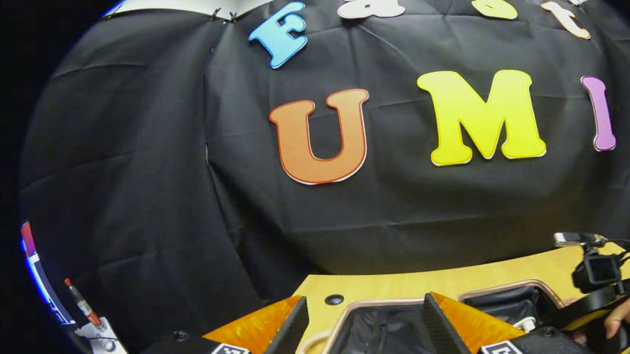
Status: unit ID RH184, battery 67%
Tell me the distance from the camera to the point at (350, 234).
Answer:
62.4cm
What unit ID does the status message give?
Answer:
RH184
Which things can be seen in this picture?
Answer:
Colorful letters on a black cloth, a light wooden tabletop with dark-lined openings, two orange gripper fingers, and part of a hand by a black device.
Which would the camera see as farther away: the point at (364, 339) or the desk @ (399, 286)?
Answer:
the desk @ (399, 286)
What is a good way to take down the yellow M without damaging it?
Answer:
Hold it by its edges and peel it away slowly so it doesn't bend or tear.
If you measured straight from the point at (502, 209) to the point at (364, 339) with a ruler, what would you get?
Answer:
49.3cm
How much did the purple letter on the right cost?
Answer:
The photo can't tell what it cost.
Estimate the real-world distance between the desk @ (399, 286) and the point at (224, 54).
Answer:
108.1cm
